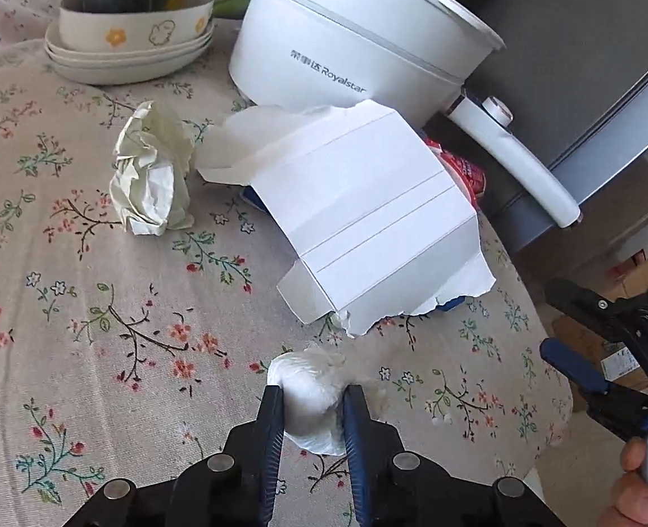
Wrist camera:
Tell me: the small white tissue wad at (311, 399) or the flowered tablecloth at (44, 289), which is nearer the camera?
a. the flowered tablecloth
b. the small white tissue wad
b
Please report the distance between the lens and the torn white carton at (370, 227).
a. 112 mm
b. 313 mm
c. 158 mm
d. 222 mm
d
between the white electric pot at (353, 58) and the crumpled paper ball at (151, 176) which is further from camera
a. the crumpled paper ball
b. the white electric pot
b
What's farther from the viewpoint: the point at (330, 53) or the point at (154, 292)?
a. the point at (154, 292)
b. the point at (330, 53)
b
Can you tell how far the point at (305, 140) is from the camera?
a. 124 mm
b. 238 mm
b
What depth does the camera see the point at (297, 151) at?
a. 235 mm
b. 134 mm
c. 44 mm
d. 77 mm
a
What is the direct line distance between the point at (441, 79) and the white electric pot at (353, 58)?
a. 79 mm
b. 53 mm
a
